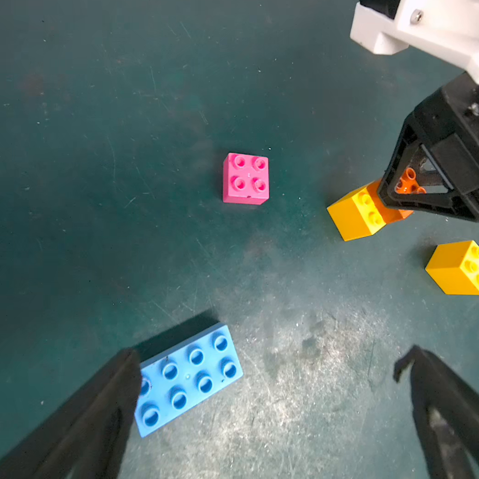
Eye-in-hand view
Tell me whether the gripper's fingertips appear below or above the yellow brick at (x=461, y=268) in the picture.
In the picture, the gripper's fingertips are below the yellow brick at (x=461, y=268).
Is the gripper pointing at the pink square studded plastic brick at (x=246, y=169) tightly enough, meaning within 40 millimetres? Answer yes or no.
yes
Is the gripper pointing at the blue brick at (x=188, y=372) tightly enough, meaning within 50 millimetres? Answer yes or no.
no
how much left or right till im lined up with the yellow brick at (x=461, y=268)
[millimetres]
About 156 millimetres right.
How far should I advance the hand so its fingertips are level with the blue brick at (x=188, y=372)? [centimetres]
5.7 centimetres.
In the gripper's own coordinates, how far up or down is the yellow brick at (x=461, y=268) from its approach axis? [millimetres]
It's 80 millimetres down.
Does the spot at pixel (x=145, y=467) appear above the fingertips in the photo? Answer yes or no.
No.
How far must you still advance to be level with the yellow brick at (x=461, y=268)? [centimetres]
14.3 centimetres ahead.
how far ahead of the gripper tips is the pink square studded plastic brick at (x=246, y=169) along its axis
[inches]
5.9 inches or so.
